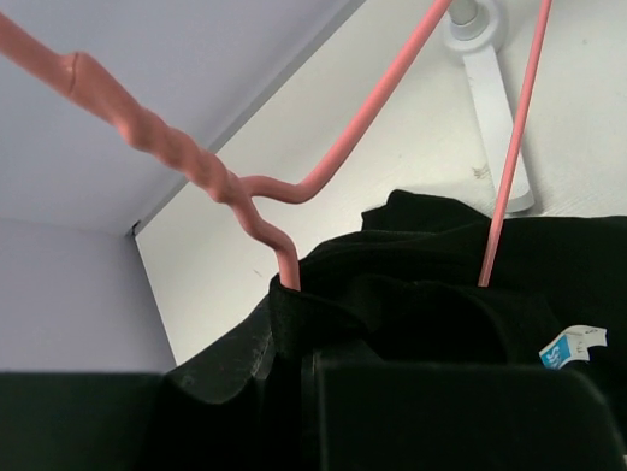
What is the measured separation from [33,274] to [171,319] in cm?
19.3

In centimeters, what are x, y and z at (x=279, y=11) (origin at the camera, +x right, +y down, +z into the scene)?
(-4.0, -26.5, 55.5)

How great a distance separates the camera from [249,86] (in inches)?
24.92

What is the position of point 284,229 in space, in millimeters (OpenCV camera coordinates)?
(-35, -7, 582)

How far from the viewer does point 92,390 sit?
0.109 feet

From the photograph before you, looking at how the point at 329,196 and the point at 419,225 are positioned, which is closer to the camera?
the point at 419,225

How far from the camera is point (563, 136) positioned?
0.412m

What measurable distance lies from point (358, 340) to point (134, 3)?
0.491 metres

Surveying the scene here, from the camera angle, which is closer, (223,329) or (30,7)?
(30,7)

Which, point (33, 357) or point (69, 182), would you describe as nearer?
point (33, 357)

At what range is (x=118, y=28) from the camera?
0.486m

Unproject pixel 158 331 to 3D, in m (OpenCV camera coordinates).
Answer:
(-0.234, 0.145, 0.707)

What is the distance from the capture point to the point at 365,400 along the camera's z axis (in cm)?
3.3

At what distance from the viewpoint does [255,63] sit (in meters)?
0.605

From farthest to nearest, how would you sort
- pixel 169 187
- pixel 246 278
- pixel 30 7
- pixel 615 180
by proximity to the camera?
pixel 169 187, pixel 246 278, pixel 30 7, pixel 615 180

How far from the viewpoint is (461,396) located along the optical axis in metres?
0.033

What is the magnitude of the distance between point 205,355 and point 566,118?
42.5cm

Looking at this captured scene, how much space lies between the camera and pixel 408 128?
502mm

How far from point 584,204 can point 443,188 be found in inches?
5.00

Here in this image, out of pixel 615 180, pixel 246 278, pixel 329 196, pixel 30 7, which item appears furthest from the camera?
pixel 246 278

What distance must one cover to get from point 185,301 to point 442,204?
396 millimetres

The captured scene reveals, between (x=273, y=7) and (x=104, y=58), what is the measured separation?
0.653 feet

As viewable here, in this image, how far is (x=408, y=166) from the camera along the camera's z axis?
1.631 feet
